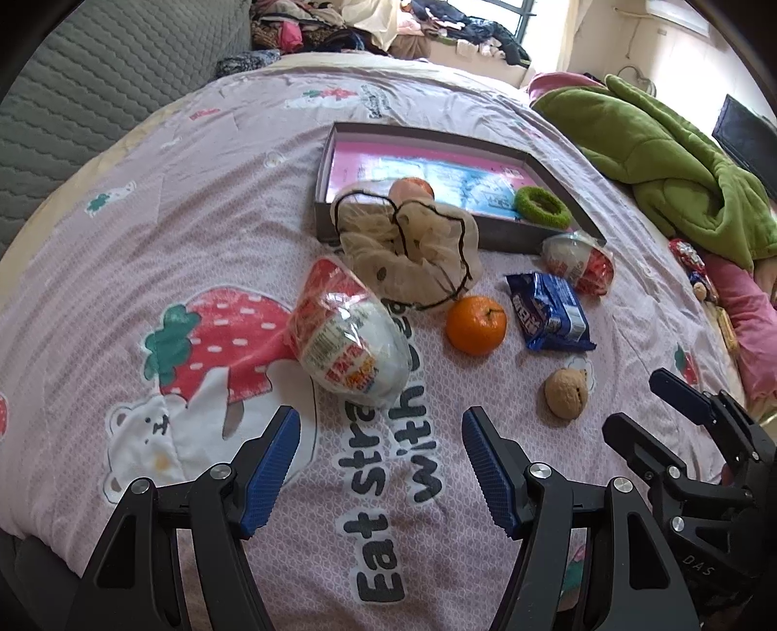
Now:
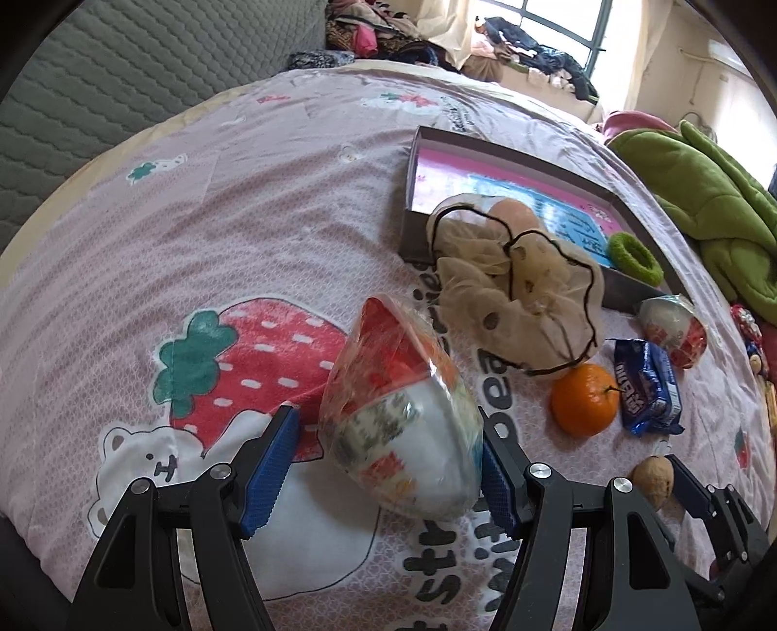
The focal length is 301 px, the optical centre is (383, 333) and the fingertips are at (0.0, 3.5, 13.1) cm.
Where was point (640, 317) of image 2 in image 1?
[543, 256]
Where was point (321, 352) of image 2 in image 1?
[262, 317]
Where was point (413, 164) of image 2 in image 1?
[329, 159]
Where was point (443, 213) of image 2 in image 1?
[340, 200]
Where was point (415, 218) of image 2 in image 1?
[323, 207]
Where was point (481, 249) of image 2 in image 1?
[375, 222]
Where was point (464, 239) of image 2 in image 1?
[359, 216]
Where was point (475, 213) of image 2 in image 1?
[366, 195]
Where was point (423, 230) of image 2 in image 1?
[329, 216]
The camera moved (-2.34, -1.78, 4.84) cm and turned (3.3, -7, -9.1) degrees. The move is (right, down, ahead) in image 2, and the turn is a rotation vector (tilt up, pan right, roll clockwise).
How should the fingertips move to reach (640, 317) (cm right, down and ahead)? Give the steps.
Same point in image 1: (543, 256)
Lens distortion: too large to triangulate
Depth ~ 17.8 cm
Right of the camera ~ 21.0 cm
Down from the camera ~ -1.3 cm
Offset = (right, down, depth) - fingertips = (21.0, -1.3, 17.8) - (0.0, 3.5, 13.1) = (21.0, -4.8, 4.7) cm
Between the fingers? no
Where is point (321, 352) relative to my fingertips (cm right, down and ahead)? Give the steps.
Same point in image 1: (262, 317)
Lens distortion: too large to triangulate
Depth ~ 13.6 cm
Right of the camera = (x - centre x) * depth / focal length = (321 - 383) * 13.6 / 301 = -2.8 cm
Down from the camera = (y - centre y) * depth / focal length = (352 - 333) * 13.6 / 301 = 0.9 cm
Offset = (right, down, depth) - fingertips = (-2.8, 0.9, 13.6) - (0.0, 3.5, 13.1) = (-2.8, -2.6, 0.5) cm
Between the fingers? no
